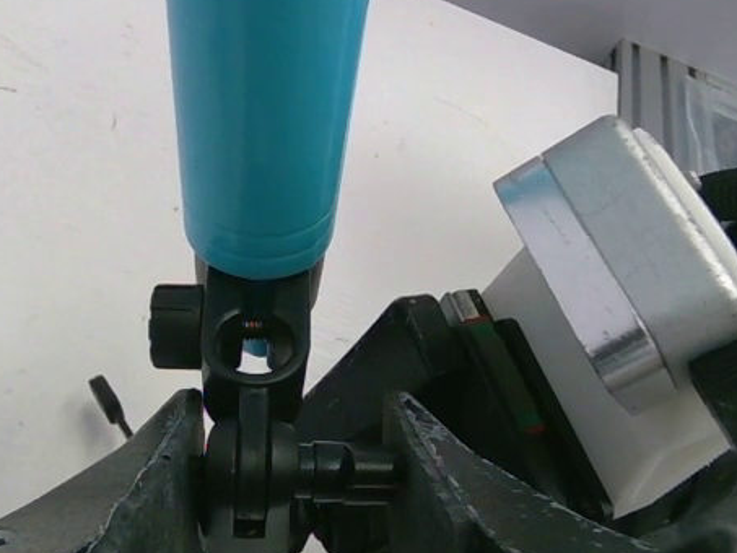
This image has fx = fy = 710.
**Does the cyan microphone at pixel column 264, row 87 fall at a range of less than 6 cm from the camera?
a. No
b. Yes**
a. No

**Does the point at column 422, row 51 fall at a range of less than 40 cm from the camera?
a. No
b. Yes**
a. No

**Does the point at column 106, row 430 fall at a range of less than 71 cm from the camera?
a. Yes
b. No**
a. Yes

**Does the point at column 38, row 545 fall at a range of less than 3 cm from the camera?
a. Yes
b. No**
b. No

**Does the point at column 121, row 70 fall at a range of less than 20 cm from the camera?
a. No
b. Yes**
a. No

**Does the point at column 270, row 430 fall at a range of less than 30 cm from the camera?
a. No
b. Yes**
b. Yes

